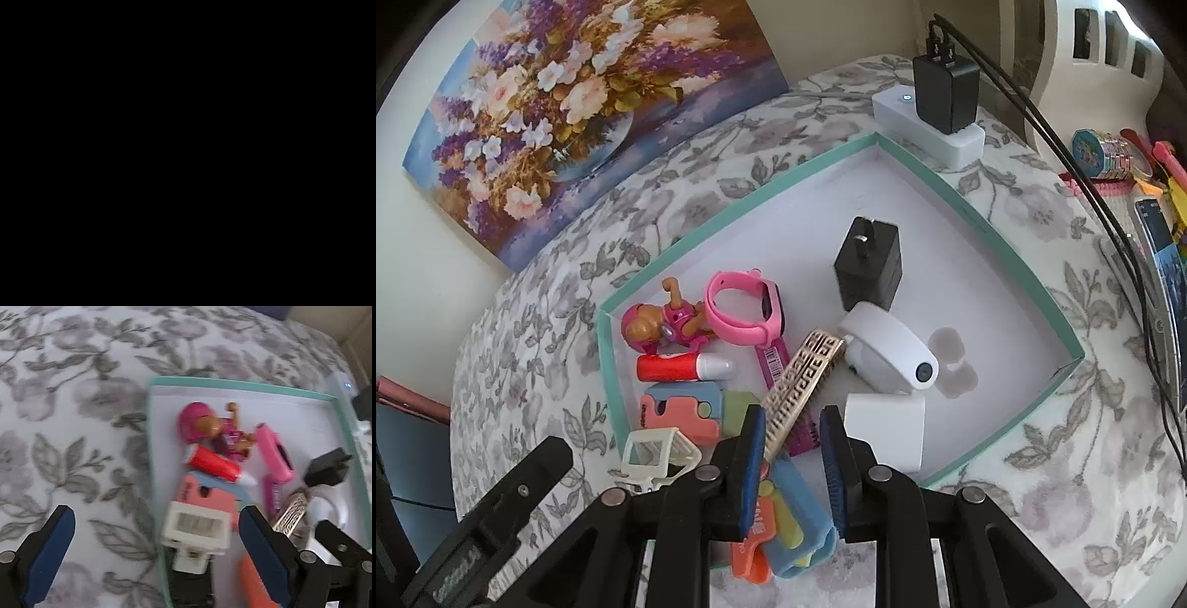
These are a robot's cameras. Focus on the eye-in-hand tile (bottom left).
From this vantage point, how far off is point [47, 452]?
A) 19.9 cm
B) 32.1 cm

A) 19.9 cm

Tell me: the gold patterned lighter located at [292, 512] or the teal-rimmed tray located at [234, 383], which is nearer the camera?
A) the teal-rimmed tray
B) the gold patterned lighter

B) the gold patterned lighter

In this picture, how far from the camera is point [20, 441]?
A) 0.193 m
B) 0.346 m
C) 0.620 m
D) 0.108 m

A) 0.193 m

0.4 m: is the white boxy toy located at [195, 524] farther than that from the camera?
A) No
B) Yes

A) No

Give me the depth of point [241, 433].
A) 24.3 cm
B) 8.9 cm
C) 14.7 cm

A) 24.3 cm

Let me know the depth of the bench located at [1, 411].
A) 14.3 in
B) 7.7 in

B) 7.7 in

